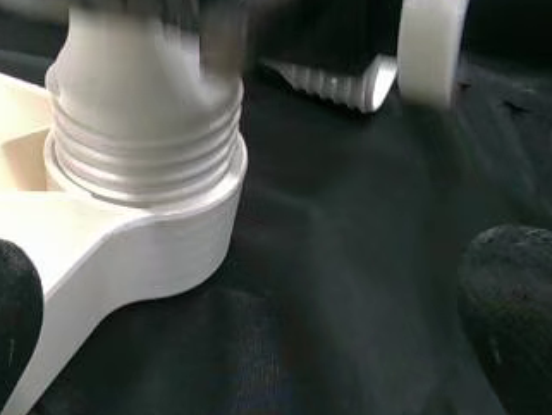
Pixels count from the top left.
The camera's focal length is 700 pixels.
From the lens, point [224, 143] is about 6.8 inches away.
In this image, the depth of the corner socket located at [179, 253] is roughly 7.0 inches.
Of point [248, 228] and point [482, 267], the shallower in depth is point [482, 267].
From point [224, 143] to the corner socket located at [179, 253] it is 1.2 inches.
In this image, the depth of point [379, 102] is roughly 10.2 inches.
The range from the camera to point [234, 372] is 6.6 inches.
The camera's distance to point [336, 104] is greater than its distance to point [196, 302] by 3.0 inches.
